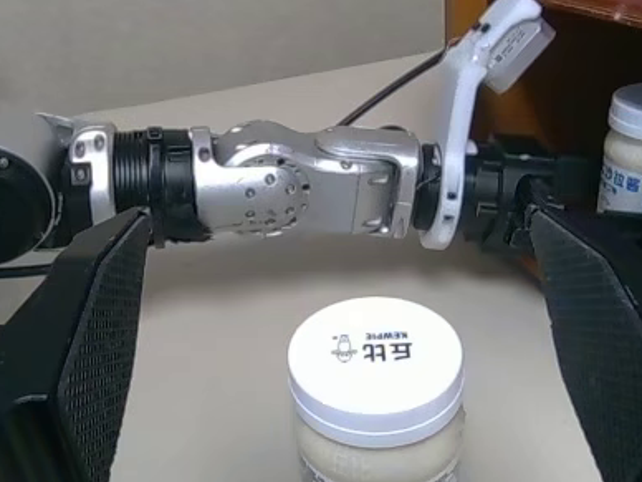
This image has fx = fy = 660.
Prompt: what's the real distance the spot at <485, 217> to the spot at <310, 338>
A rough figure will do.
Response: 144 millimetres.

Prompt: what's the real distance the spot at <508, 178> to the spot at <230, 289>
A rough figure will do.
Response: 188 millimetres.

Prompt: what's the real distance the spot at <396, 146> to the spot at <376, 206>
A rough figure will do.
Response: 32 millimetres.

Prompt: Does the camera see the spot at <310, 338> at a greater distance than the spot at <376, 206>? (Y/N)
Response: N.

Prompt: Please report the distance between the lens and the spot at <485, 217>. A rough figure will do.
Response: 336 millimetres.

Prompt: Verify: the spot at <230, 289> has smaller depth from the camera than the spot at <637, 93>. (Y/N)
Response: N.

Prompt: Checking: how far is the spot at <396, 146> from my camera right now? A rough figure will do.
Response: 332 millimetres.

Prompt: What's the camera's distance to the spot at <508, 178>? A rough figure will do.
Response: 333 millimetres.

